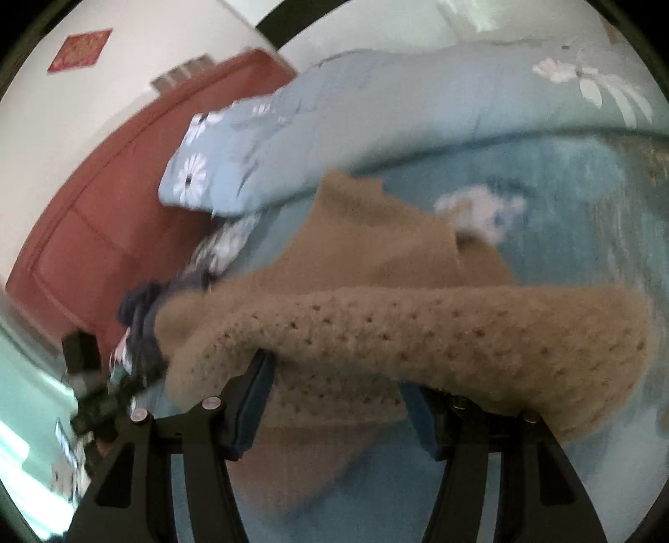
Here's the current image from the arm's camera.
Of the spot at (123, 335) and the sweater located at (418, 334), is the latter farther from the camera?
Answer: No.
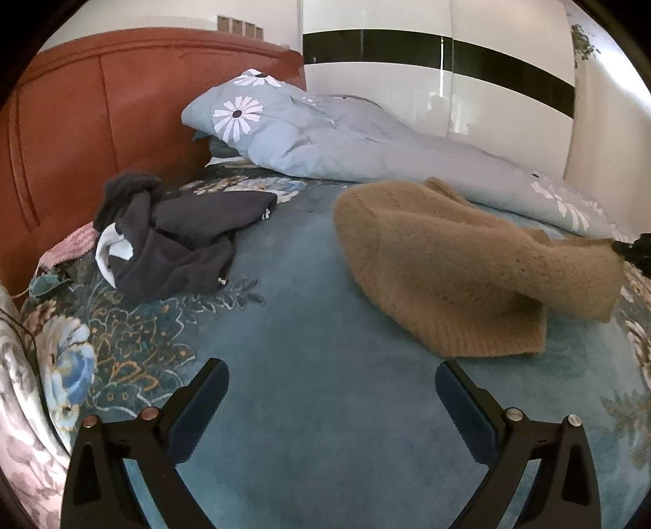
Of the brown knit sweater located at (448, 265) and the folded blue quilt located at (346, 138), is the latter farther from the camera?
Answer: Yes.
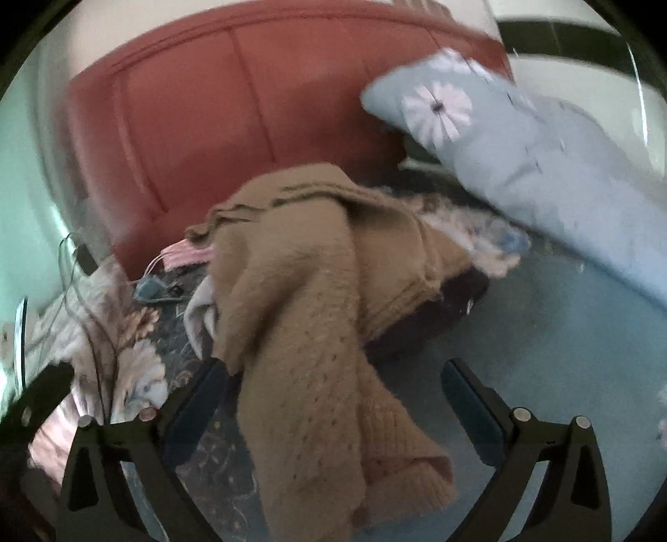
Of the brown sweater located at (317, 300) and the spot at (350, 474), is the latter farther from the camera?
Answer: No.
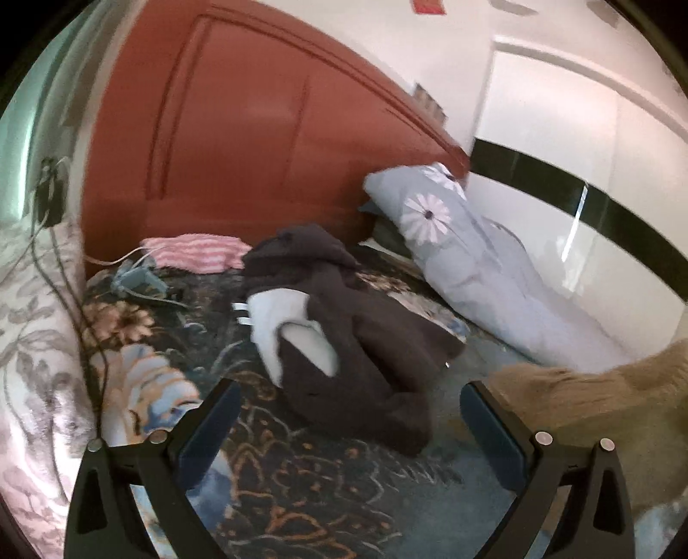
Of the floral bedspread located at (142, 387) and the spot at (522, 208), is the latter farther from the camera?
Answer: Yes.
